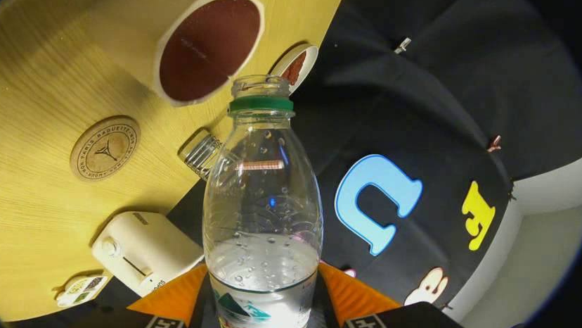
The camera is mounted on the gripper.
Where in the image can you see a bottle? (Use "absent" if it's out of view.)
(263, 215)
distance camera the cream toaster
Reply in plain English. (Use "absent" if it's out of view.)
The depth of the cream toaster is 27.8 cm.
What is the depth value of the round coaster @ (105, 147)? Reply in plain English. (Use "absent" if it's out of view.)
In this image, the depth of the round coaster @ (105, 147) is roughly 19.4 cm.
